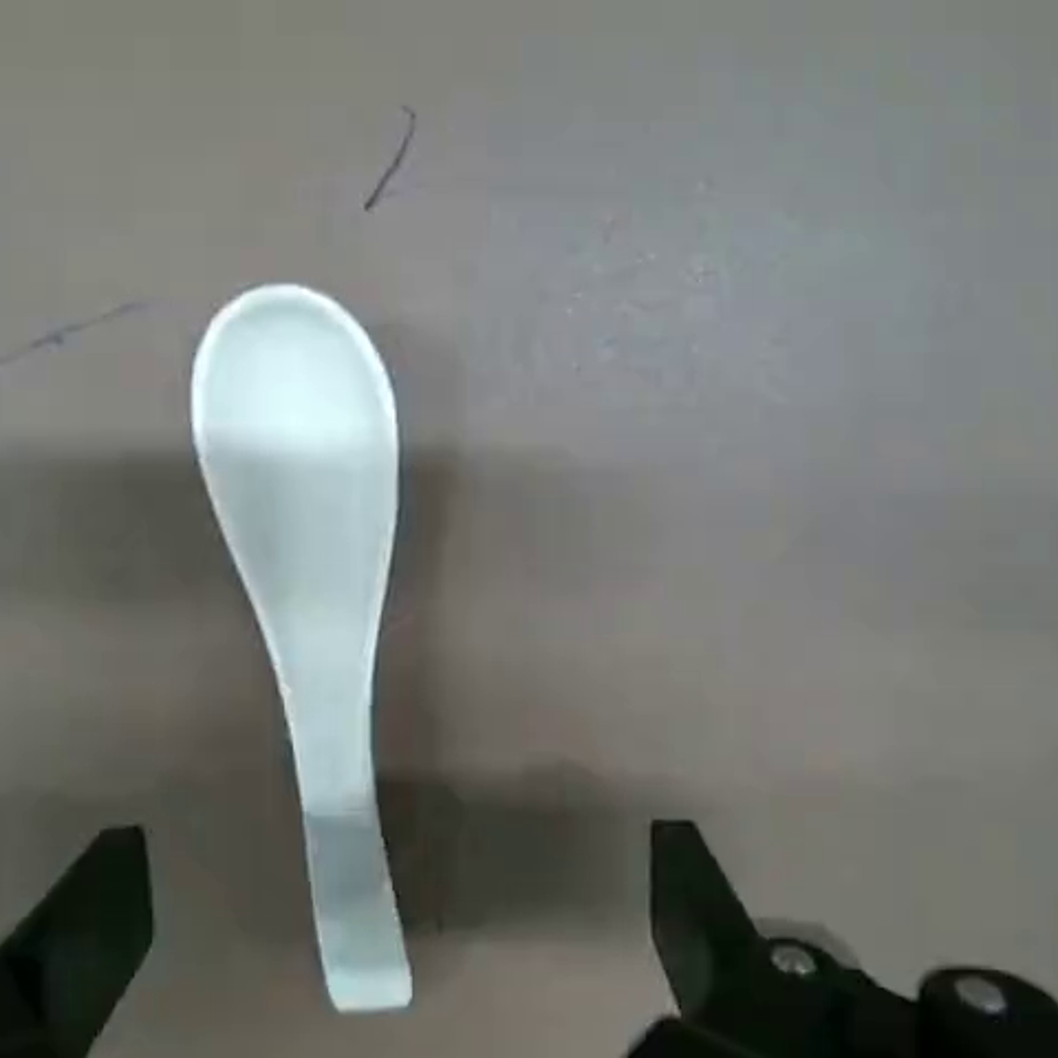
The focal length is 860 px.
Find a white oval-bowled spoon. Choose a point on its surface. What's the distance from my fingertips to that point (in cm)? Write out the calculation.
Where the fingertips would meet: at (408, 831), depth ~ 15.6 cm
White oval-bowled spoon: at (292, 395), depth ~ 14.9 cm
Ahead = object depth - fingertip depth = 14.9 - 15.6 = -0.7 cm
Right of the fingertips ~ -2.0 cm
Down from the fingertips ~ -7.8 cm
Straight-line distance = sqrt(ahead**2 + right**2 + down**2) = sqrt((-0.7)**2 + (-2.0)**2 + (-7.8)**2) = 8.1 cm
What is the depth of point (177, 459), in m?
0.169
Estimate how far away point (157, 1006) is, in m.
0.184
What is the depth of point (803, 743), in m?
0.174
